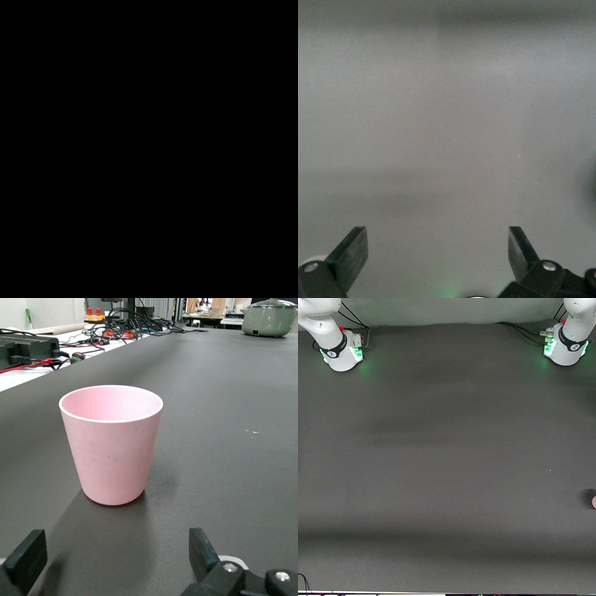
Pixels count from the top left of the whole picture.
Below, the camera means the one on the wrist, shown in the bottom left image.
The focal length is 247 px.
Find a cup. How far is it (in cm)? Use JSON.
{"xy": [111, 446], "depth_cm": 16.3}
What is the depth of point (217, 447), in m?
0.29
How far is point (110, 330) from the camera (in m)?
1.24
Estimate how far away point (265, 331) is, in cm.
125.6
